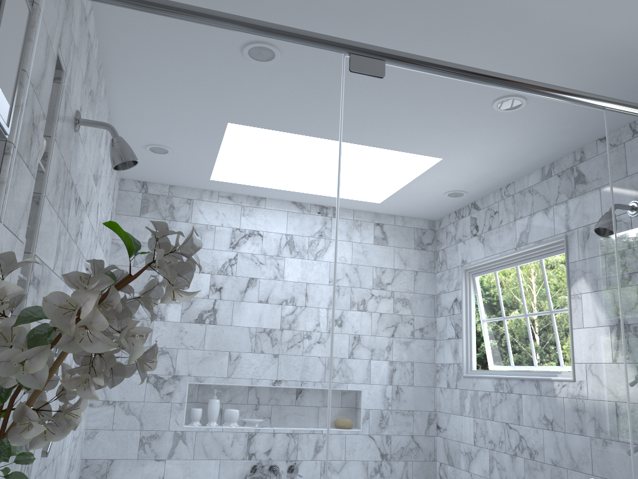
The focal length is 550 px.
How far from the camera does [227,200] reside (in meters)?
6.46

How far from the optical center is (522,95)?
5.57 metres

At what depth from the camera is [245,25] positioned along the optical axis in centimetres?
136

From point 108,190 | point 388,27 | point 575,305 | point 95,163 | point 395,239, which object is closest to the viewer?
point 388,27

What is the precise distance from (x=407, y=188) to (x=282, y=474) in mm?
3241

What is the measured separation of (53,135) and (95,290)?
4705 mm

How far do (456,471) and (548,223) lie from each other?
2518 millimetres

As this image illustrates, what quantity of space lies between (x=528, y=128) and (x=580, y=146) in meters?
0.58

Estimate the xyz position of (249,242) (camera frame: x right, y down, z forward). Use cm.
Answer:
(-78, 3, 622)

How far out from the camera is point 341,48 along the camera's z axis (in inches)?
56.2

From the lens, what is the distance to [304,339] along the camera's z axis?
5.63 metres

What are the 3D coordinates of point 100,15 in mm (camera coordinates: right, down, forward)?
(-2174, -2230, 5500)

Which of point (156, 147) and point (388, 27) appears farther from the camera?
point (156, 147)

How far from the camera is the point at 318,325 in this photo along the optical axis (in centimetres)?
573

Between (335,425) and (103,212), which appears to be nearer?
(335,425)

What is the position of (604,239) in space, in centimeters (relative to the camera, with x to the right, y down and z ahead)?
(262, 0, 508)

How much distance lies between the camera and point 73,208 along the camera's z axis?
493 centimetres

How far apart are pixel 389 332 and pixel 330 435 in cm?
124

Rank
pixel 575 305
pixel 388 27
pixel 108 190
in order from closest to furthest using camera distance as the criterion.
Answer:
pixel 388 27 < pixel 575 305 < pixel 108 190

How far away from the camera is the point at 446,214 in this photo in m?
6.47

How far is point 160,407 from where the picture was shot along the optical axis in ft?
16.9

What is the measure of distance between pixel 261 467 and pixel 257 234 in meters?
2.51

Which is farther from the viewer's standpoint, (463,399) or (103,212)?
(103,212)
